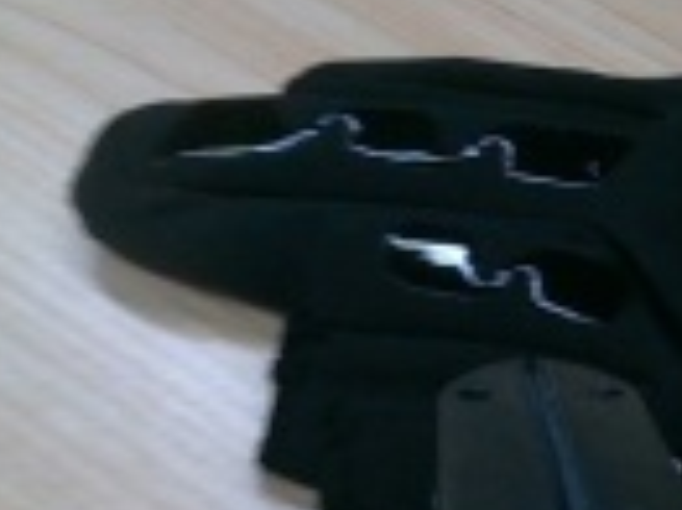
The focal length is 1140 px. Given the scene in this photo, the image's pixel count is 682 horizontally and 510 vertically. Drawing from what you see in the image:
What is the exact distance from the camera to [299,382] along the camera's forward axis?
0.147m

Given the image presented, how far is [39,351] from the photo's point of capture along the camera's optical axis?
16.6 cm

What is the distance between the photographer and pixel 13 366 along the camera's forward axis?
165 mm

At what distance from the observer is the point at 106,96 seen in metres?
0.199

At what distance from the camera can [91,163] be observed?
0.173m

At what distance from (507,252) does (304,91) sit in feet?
0.141

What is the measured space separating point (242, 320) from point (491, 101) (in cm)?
5.0

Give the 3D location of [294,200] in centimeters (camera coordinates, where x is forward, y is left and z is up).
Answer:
(16.2, 0.6, 0.7)

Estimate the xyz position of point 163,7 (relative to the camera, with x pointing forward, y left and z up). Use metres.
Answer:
(0.213, 0.031, 0.044)

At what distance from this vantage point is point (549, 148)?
166mm

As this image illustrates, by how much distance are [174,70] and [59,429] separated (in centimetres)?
7.2

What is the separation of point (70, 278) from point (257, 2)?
67 mm

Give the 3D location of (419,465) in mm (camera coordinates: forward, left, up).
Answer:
(124, -9, -23)

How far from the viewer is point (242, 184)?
165 mm

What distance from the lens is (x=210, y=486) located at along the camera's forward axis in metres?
0.151

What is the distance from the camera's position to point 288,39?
206 mm

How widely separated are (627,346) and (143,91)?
98mm
